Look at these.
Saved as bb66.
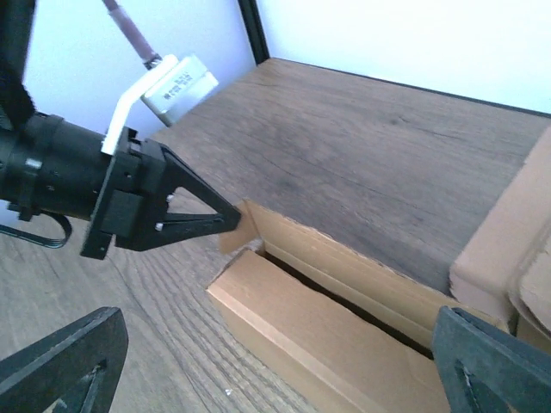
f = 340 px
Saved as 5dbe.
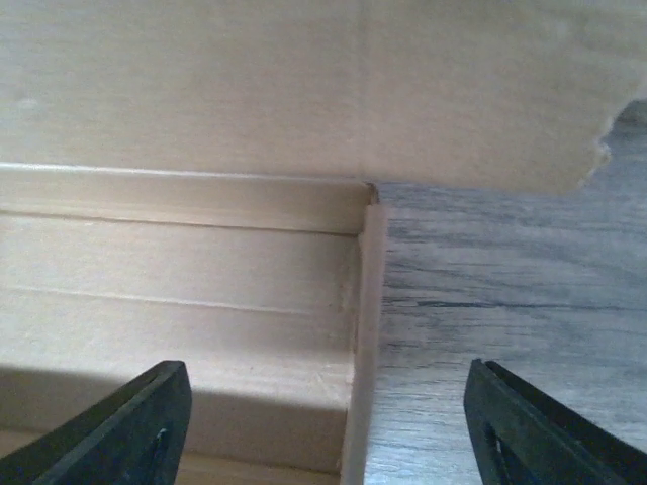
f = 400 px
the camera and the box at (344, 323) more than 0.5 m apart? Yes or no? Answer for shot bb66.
No.
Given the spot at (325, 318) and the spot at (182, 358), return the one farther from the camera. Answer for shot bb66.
The spot at (182, 358).
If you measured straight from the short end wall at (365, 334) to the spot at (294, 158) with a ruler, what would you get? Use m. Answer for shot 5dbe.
0.080 m.
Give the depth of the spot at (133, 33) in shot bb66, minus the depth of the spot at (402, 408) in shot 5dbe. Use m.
0.049 m.
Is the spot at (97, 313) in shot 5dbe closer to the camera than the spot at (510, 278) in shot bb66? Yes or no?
Yes.
